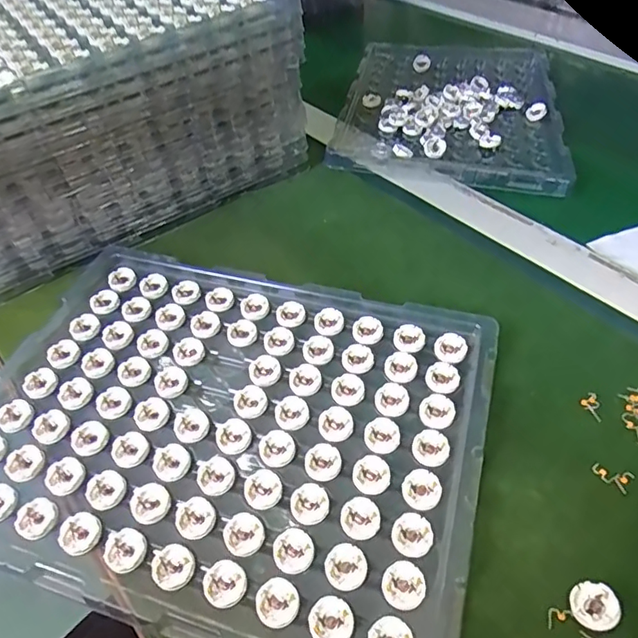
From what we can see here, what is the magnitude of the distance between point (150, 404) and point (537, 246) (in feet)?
1.158

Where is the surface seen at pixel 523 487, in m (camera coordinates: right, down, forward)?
(0.127, 0.105, 0.319)

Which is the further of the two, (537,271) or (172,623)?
(537,271)

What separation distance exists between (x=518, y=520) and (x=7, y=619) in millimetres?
1609

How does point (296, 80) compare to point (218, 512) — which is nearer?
point (218, 512)

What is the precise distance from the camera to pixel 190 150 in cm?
46.9

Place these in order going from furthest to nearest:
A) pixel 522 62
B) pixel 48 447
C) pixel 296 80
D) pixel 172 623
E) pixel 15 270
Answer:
pixel 522 62 → pixel 296 80 → pixel 15 270 → pixel 48 447 → pixel 172 623

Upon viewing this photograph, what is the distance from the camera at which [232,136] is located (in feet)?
1.591

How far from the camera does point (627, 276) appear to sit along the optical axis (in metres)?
0.433

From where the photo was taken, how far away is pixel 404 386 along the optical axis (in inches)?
14.34

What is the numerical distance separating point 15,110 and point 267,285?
0.219m

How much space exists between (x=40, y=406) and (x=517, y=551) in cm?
33.1

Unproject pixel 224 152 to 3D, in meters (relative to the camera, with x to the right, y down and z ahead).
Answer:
(-0.090, -0.159, 0.490)

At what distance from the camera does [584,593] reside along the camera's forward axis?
10.88 inches

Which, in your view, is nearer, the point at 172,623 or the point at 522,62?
the point at 172,623

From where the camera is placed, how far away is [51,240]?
1.476 feet

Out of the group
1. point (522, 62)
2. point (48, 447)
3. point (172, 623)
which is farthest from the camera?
point (522, 62)

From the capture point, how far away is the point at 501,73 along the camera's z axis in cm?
72.2

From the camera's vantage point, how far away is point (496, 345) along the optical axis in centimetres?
37.8

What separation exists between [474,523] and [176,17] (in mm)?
444

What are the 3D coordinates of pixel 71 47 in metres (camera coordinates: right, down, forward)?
(-0.193, -0.211, 0.403)

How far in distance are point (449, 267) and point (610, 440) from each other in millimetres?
184

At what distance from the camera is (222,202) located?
0.527m
